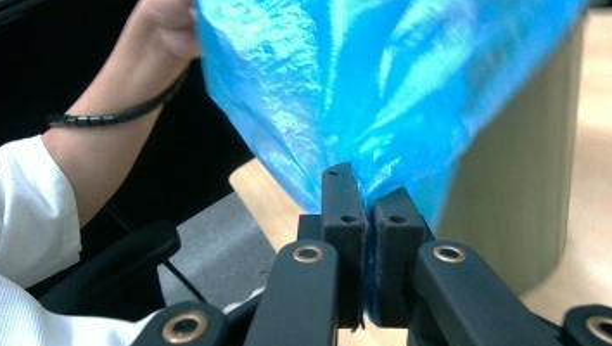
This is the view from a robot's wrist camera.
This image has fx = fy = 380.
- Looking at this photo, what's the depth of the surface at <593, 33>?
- 0.482 m
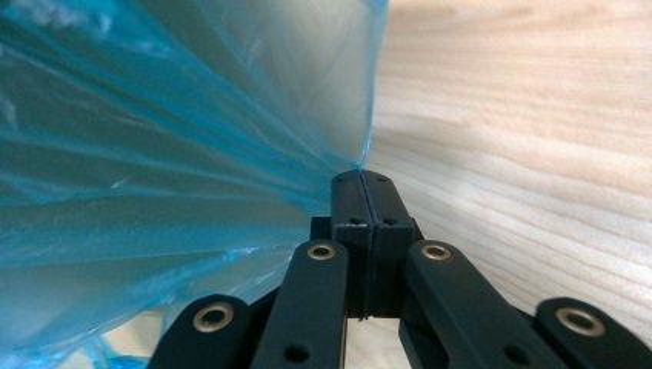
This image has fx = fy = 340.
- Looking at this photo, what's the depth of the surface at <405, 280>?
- 0.077 m
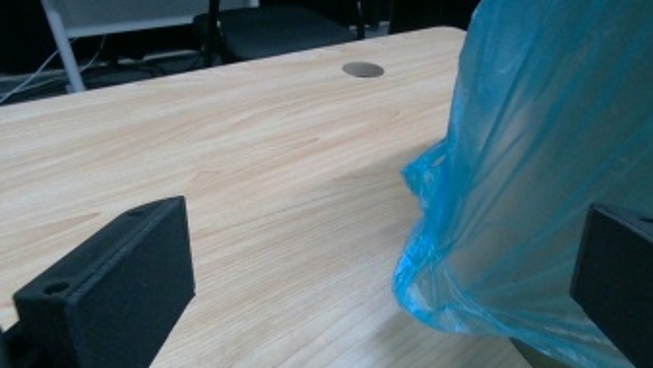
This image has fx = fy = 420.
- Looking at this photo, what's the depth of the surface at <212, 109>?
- 0.401 m
